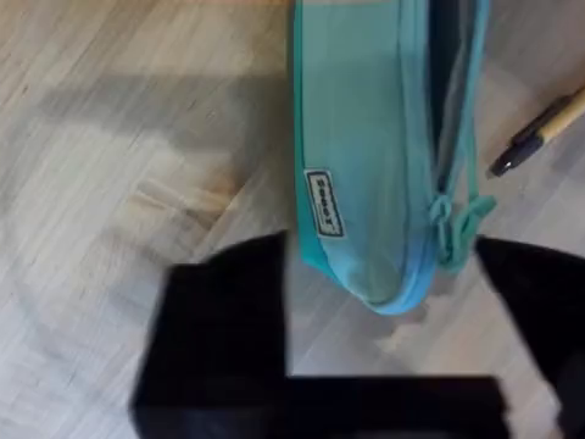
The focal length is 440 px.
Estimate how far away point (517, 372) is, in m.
0.299
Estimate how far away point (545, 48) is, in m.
0.271
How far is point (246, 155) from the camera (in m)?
0.250
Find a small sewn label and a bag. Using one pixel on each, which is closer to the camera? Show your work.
Small sewn label: at (328, 221), depth: about 21.6 cm
Bag: at (388, 53), depth: about 18.5 cm
Compare the depths: 18.5 < 21.6
Closer to the camera: bag
